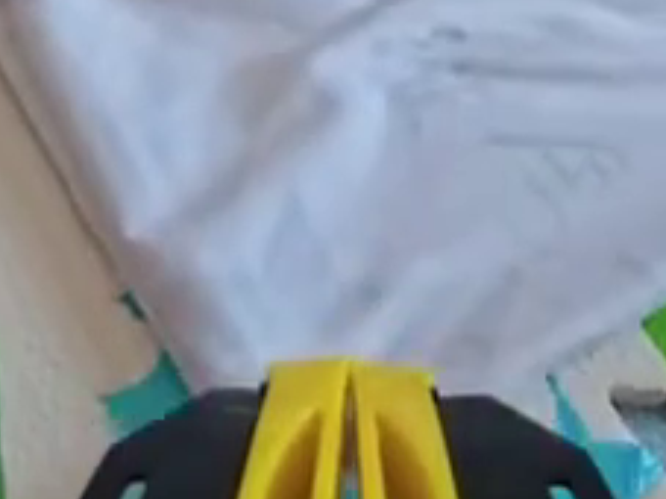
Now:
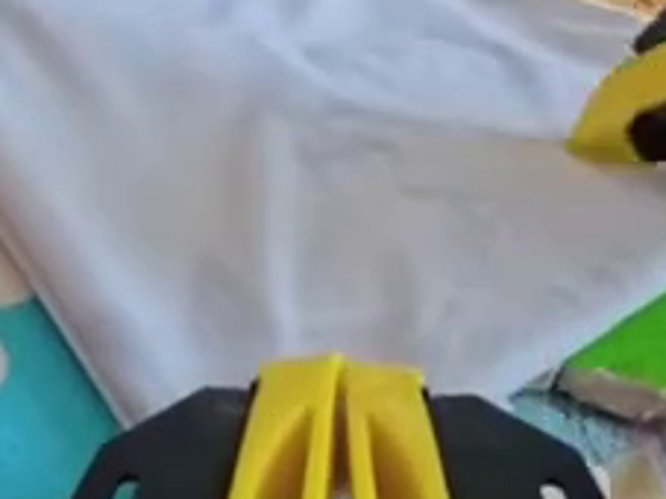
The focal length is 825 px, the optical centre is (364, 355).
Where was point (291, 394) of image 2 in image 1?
moved
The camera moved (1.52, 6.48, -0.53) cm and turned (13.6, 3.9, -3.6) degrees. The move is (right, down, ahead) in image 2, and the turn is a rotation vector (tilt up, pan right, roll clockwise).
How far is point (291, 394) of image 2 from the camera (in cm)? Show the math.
Same point in image 1: it moved, so can't triangulate
Estimated depth ≈ 11.3 cm
